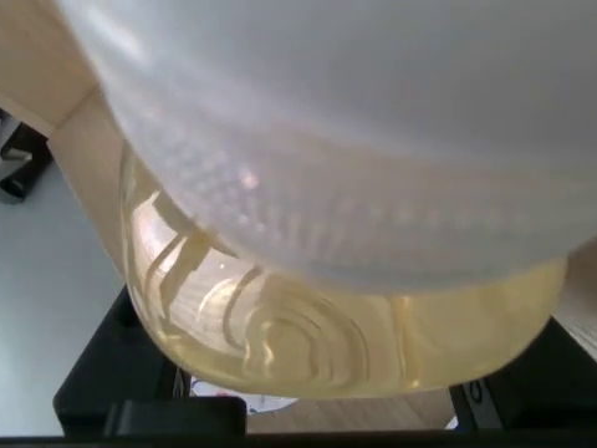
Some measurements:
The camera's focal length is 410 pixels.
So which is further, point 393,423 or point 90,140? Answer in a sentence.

Point 90,140 is the more distant one.

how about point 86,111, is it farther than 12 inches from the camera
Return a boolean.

True

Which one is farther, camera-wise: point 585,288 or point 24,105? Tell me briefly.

point 24,105

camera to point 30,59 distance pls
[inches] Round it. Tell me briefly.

20 inches or so.

